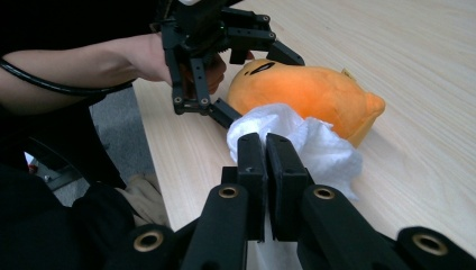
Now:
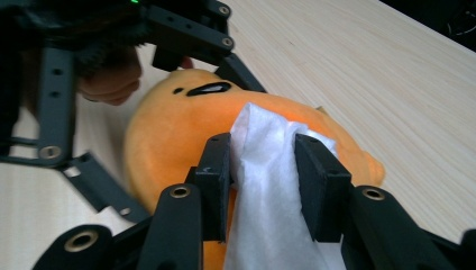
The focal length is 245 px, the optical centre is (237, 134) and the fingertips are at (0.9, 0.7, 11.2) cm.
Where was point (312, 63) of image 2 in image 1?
[347, 40]
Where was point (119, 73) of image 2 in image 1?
[215, 71]
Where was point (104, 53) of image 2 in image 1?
[211, 57]
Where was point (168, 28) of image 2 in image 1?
[238, 36]
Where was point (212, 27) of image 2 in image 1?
[261, 29]
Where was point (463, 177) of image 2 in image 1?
out of view
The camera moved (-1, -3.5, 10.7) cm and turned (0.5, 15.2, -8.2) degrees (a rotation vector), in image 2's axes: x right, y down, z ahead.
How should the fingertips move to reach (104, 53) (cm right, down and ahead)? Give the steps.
In image 1: (211, 57)
Lens distortion: small
Without the rotation = (211, 57) rotated by (-0.5, -15.2, 8.2) degrees = (154, 47)
Parallax in x = 154 − 104 = 50 px
Pixels from centre = 154 − 237 = -83 px
Depth = (focal length × move right − pixels from centre × move ahead) ÷ parallax = (245 × (-1) − (-83) × 10.7) ÷ 50 = (-245 − (-888.1)) ÷ 50 = 643.1 ÷ 50 = 12.9 cm
Right of the camera = (x − centre x) × depth ÷ focal length = (104 − 237) × 12.9 ÷ 245 = -7.0 cm
Down from the camera = (y − centre y) × depth ÷ focal length = (53 − 134) × 12.9 ÷ 245 = -4.3 cm
Offset = (right, down, depth) − fingertips = (-7.0, -4.3, 12.9) − (0.9, 0.7, 11.2) = (-7.9, -5.0, 1.7) cm
Would the fingertips close on that exact spot? no
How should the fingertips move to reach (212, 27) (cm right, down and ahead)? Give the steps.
In image 1: (261, 29)
Lens distortion: small
Without the rotation = (261, 29) rotated by (-0.5, -15.2, 8.2) degrees = (210, 31)
Parallax in y = 31 − 27 = 4 px, too small to triangulate
Estimated depth ≈ 15.5 cm
Right of the camera = (x − centre x) × depth ÷ focal length = (212 − 237) × 15.5 ÷ 245 = -1.6 cm
Down from the camera = (y − centre y) × depth ÷ focal length = (27 − 134) × 15.5 ÷ 245 = -6.8 cm
Offset = (right, down, depth) − fingertips = (-1.6, -6.8, 15.5) − (0.9, 0.7, 11.2) = (-2.5, -7.5, 4.3) cm
Would the fingertips close on that exact spot? no
